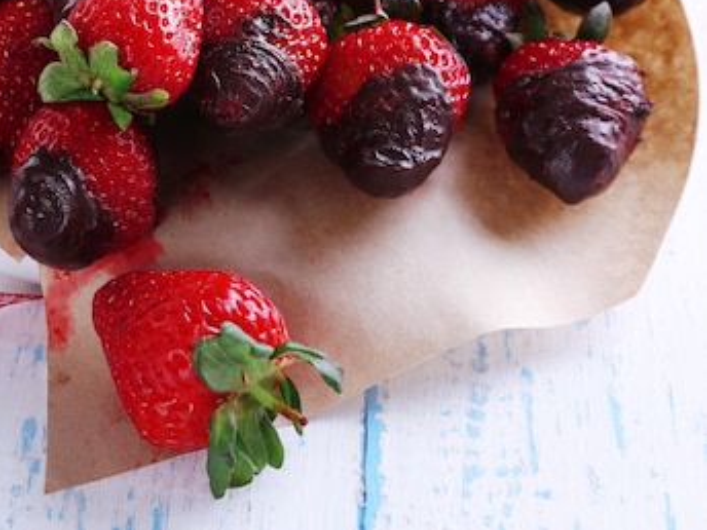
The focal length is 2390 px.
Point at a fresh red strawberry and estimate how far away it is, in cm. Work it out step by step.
Position in the image: (204, 366)
Edge pixels: (114, 278), (282, 446)
Apparent size = √((282 - 114)² + (446 - 278)²) = 238 px
Actual size ≈ 4.1 cm
Depth = focal length × actual size / apparent size = 2390 × 4.1 / 238 = 41.2 cm
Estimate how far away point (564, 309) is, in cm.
44.9
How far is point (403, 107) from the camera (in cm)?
44.0
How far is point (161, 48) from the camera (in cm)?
42.4
